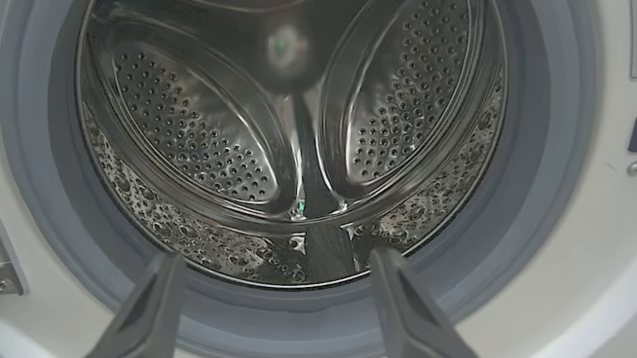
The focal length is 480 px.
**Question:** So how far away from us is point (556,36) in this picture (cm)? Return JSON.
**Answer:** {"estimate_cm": 23.8}

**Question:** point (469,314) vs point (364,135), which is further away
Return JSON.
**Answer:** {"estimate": "point (364,135)"}

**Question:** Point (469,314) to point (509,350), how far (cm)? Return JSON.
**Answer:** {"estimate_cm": 3.8}

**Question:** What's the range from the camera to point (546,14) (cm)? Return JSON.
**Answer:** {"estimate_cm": 23.7}

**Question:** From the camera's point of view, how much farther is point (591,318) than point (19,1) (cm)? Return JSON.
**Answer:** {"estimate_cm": 7.1}

